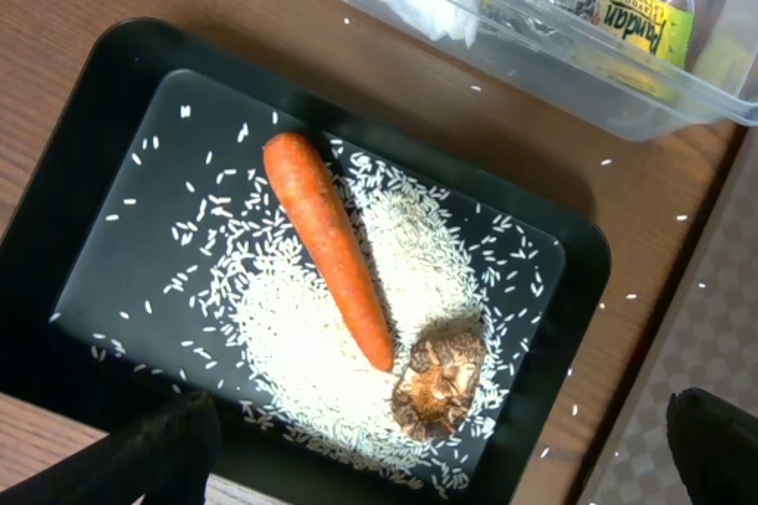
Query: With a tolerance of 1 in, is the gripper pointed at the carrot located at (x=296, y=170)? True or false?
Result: false
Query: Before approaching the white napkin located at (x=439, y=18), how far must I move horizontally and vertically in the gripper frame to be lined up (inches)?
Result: left by 0.1 in, then up by 2.8 in
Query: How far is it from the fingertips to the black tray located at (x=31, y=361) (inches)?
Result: approx. 10.1 in
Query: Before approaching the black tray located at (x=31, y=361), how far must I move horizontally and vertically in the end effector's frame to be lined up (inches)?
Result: left by 8.3 in, then down by 3.4 in
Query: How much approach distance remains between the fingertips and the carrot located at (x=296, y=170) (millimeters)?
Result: approx. 160 mm
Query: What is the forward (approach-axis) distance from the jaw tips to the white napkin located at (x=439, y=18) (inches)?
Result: approx. 7.9 in
